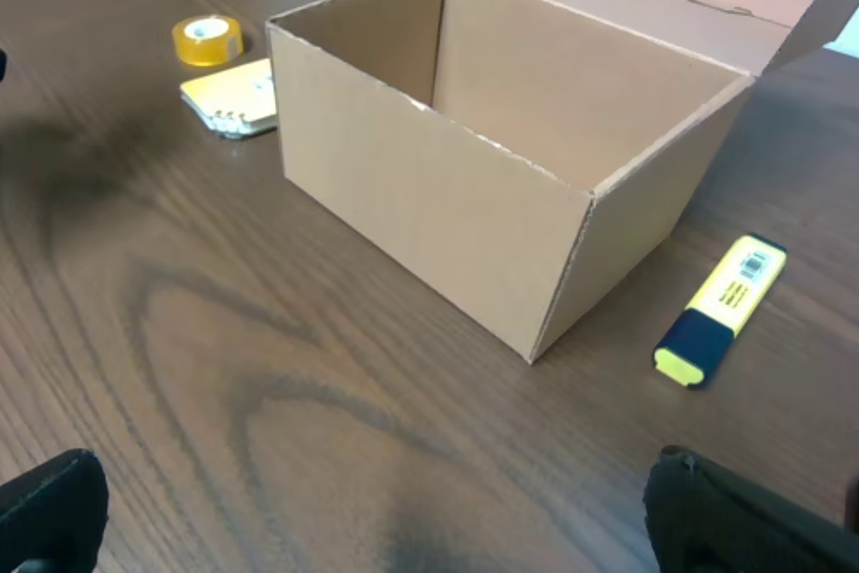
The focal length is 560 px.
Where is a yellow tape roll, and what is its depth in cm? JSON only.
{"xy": [206, 33], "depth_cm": 45.2}
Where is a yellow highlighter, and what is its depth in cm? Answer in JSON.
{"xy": [691, 350], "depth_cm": 25.2}
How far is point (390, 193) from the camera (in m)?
0.277
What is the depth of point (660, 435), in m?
0.241
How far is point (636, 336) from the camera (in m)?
0.276
